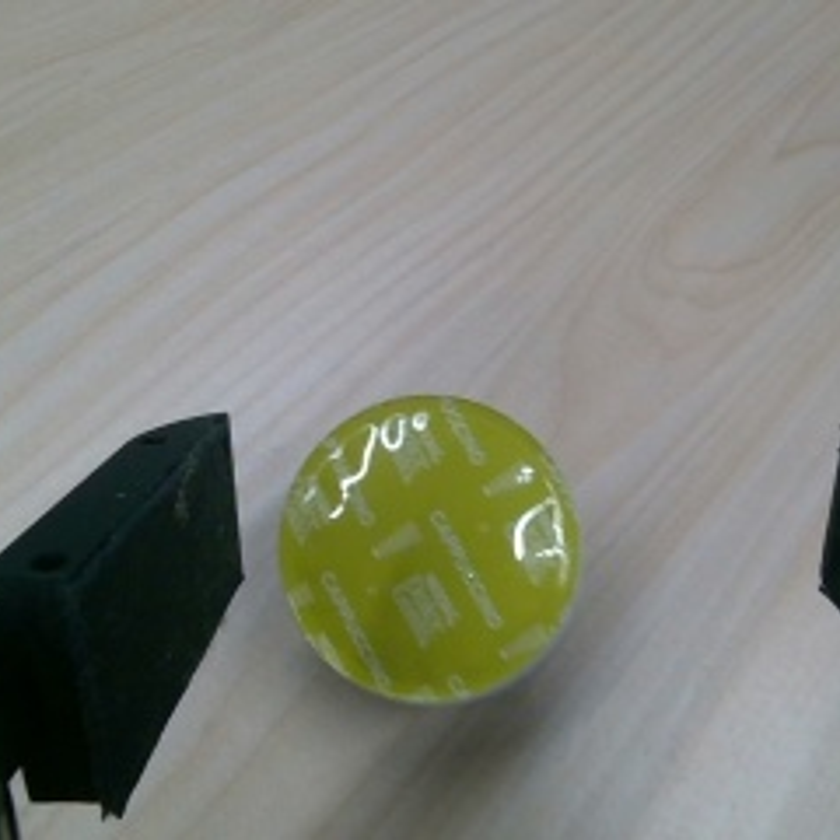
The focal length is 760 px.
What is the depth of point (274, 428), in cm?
17.9
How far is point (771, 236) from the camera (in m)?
0.237
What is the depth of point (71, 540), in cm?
6.9
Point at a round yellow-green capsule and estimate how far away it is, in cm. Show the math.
Position in the image: (432, 544)
Endpoints: (428, 397), (428, 701)
Size in pixels = 701 - 397 = 304 px
True size: about 5.3 cm
Depth = focal length * true size / size in pixels = 760 * 5.3 / 304 = 13.2 cm
